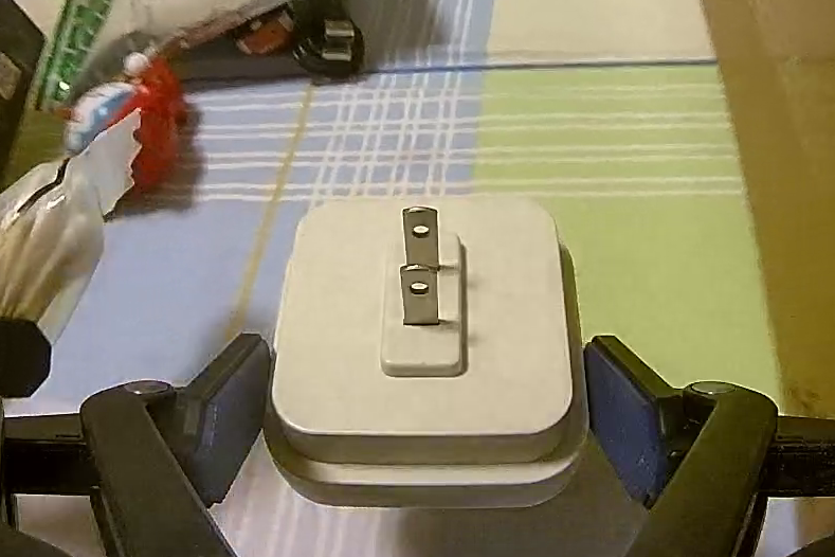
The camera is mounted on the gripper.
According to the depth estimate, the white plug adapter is 4.9 in from the camera.
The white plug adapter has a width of 2.0 in.
